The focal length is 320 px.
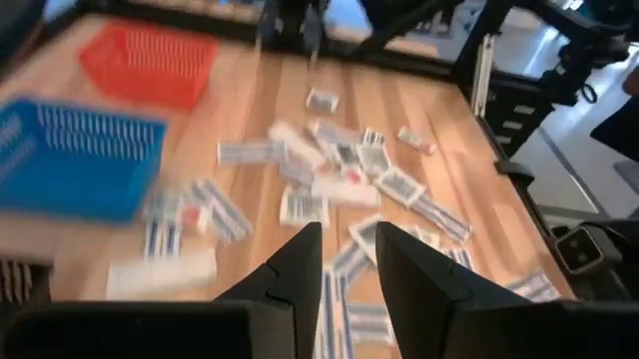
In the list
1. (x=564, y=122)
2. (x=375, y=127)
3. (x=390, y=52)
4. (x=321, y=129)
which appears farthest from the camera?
(x=564, y=122)

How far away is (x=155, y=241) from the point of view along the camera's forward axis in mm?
312

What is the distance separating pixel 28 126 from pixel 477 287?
0.446 m

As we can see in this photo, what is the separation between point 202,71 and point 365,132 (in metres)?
0.249

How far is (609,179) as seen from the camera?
1.808m

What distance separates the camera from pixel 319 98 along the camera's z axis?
0.535 meters

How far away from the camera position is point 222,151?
41.5 cm

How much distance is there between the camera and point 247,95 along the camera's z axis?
511mm

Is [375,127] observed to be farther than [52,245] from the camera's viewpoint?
Yes

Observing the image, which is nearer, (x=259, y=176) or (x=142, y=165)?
(x=142, y=165)

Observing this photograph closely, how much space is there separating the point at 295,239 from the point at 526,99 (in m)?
0.774

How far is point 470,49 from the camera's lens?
62.9 centimetres

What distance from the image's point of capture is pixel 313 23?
2.050ft

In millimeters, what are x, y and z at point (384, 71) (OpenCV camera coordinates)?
(129, -228, 660)

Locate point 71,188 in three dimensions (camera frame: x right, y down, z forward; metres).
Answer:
(-0.260, 0.007, 0.332)

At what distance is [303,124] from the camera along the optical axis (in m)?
0.487

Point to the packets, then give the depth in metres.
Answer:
(351, 262), 0.337 metres

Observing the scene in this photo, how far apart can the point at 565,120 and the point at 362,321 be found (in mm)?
2610
